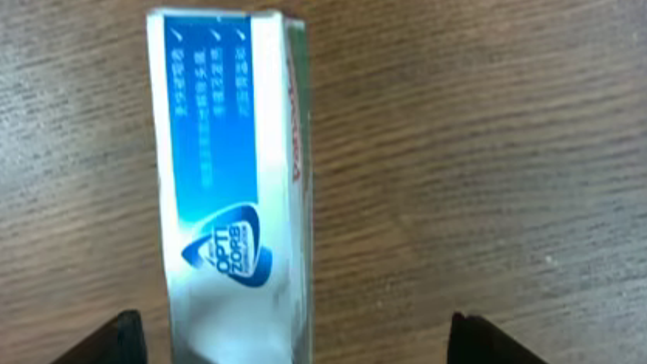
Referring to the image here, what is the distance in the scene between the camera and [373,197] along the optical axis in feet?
0.465

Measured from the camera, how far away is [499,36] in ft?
0.429

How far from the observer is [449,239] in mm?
146

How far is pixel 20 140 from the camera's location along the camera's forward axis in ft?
0.443

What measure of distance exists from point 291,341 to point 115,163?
0.079 metres

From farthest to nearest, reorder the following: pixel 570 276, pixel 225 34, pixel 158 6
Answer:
pixel 570 276 > pixel 158 6 > pixel 225 34

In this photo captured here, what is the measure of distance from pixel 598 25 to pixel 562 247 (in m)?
0.062

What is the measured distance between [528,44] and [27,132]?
137 mm

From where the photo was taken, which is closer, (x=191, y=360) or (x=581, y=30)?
(x=191, y=360)

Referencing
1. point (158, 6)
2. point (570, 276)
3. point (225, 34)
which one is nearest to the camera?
point (225, 34)

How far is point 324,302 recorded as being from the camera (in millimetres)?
150

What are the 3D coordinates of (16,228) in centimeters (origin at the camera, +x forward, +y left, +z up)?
(14.2, 8.8, -1.3)

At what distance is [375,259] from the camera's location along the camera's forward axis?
14.7cm

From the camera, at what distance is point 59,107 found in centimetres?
13.3

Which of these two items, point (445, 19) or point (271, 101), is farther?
point (445, 19)

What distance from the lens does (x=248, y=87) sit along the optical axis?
77mm

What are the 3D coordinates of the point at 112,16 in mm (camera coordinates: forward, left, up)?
(127, 55, 43)

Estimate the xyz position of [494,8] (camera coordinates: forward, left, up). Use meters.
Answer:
(0.129, -0.044, 0.045)

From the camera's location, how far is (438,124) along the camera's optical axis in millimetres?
137

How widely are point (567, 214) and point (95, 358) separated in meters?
0.126

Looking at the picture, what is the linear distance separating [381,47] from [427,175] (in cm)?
3.8

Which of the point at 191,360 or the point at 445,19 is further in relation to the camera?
the point at 445,19

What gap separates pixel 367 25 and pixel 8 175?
0.107 m
